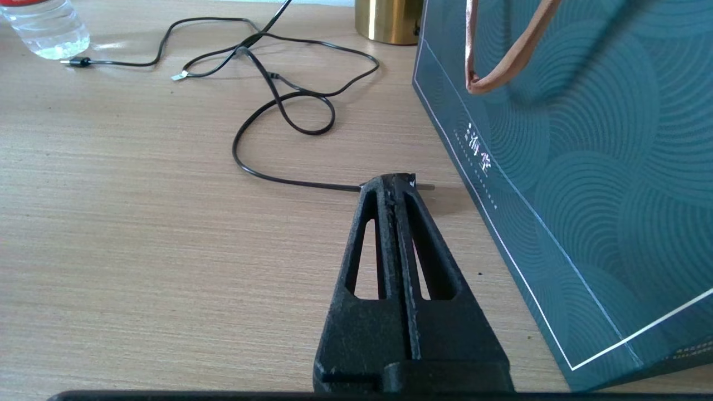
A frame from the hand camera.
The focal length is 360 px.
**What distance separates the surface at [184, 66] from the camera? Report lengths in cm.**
Close to 41.7cm.

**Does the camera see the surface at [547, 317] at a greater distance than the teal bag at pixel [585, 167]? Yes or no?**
Yes

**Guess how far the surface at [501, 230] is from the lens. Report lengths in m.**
Approximately 0.253m.

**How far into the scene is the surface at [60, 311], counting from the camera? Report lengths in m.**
About 0.227m from the camera.

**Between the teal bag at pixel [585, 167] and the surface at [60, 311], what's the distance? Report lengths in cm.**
About 31.7cm apart.

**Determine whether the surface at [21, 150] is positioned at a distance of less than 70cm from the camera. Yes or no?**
Yes

